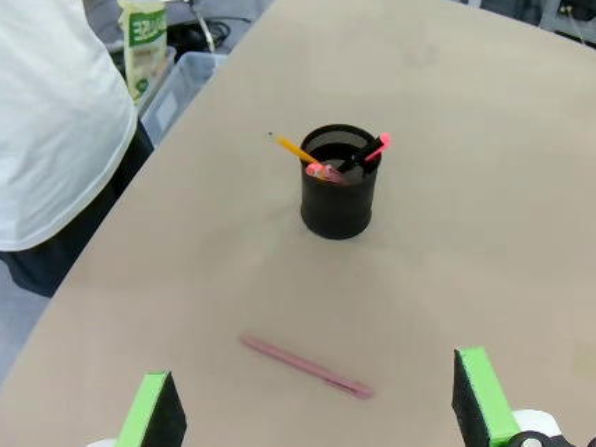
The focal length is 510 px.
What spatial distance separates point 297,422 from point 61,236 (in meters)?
0.491

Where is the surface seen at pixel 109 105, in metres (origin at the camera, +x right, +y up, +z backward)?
(-0.283, 0.178, -0.710)

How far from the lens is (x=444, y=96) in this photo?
692mm

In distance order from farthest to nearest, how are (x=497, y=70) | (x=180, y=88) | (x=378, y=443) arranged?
1. (x=180, y=88)
2. (x=497, y=70)
3. (x=378, y=443)

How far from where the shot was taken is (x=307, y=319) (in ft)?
1.674

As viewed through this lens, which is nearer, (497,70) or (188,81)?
(497,70)

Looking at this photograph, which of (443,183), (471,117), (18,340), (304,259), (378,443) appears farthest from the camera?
(18,340)

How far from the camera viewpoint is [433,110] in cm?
67.5

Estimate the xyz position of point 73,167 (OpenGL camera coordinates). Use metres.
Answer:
(-0.322, 0.080, -0.673)

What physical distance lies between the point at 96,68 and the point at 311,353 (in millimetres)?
500

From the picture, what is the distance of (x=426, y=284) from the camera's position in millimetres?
529

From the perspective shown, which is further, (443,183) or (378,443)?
(443,183)

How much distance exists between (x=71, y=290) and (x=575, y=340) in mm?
563

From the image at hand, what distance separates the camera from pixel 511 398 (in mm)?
454

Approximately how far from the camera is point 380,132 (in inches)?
25.69

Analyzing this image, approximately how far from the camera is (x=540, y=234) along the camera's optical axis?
0.560 metres

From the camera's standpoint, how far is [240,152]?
2.086ft

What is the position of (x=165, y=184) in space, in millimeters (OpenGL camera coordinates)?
(-164, 48, -609)

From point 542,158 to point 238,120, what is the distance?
0.416 metres

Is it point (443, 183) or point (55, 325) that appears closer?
point (55, 325)

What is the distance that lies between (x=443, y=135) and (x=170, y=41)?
1806mm

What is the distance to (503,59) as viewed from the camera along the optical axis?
2.443ft

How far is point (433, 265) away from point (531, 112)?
1.032ft
